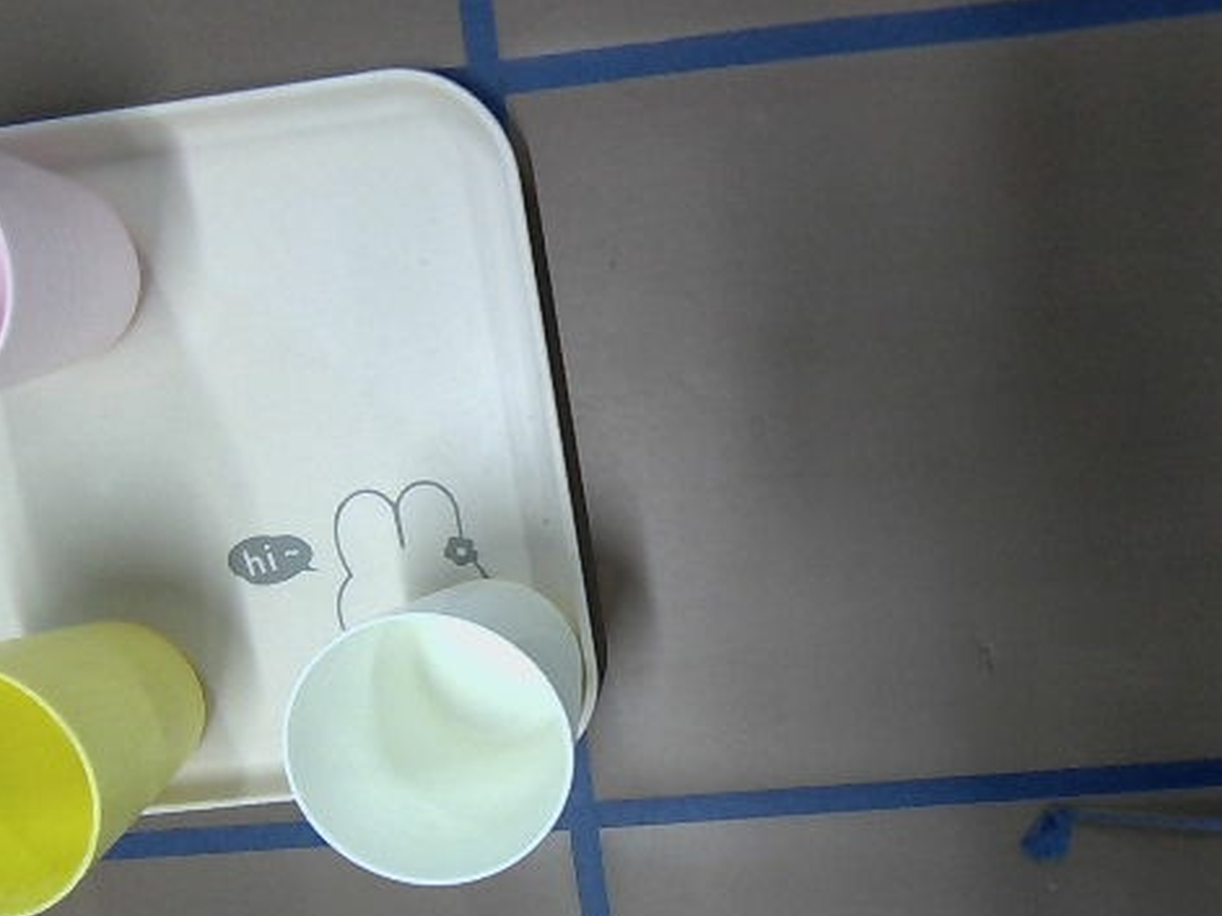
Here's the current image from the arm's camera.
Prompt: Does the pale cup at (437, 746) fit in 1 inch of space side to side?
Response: no

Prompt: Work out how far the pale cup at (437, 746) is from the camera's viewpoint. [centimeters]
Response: 38.0 centimeters

